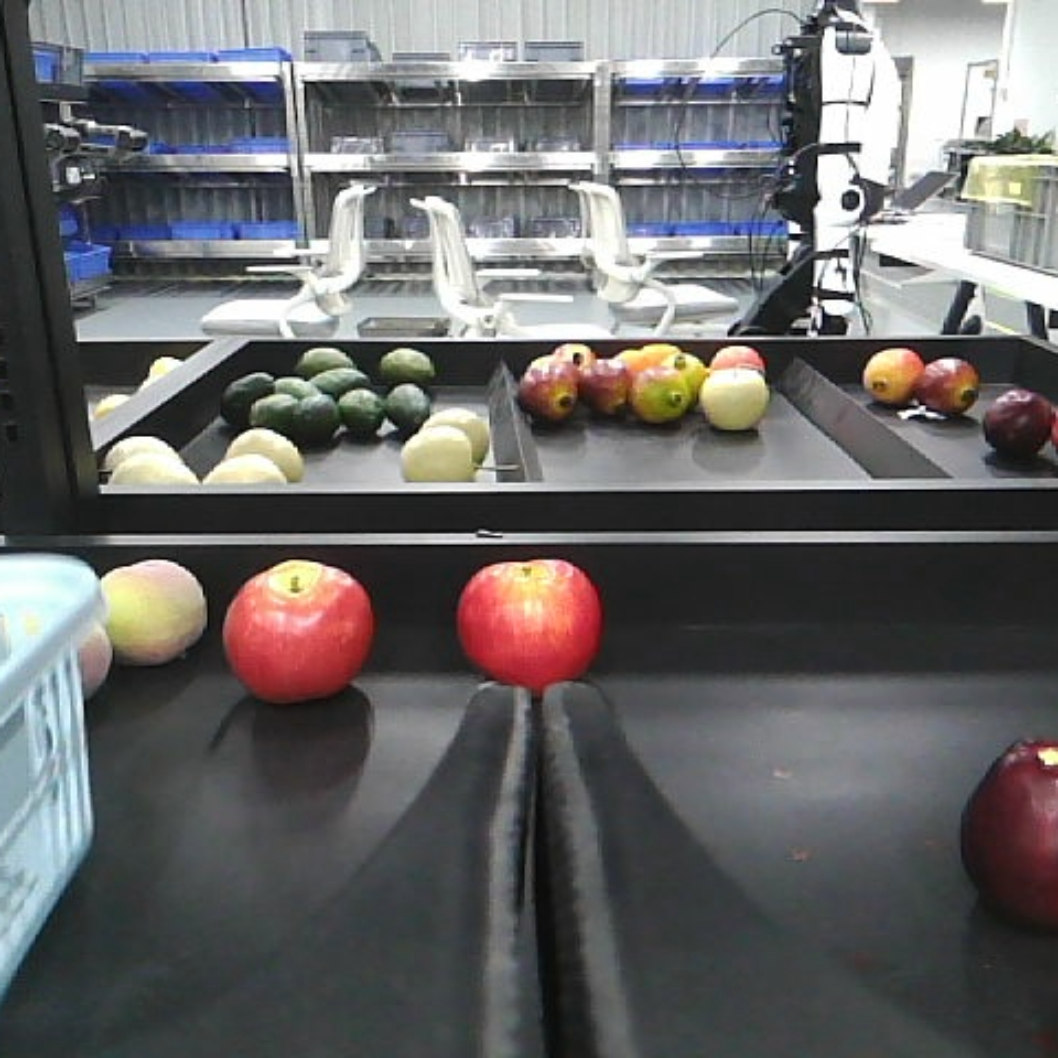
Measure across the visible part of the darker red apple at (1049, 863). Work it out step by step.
Physical size: about 8.4 cm
Opposite edges: (1049, 741), (1049, 929)
Size in the image = 929 - 741 = 188 px
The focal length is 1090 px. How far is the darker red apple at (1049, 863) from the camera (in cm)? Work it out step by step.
Distance = focal length * physical size / size in the image = 1090 * 8.4 / 188 = 48.7 cm
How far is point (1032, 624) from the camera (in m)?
0.848
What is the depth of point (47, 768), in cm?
50.2
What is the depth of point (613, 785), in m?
0.093
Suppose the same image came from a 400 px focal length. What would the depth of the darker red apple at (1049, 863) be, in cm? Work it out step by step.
Distance = focal length * physical size / size in the image = 400 * 8.4 / 188 = 17.9 cm
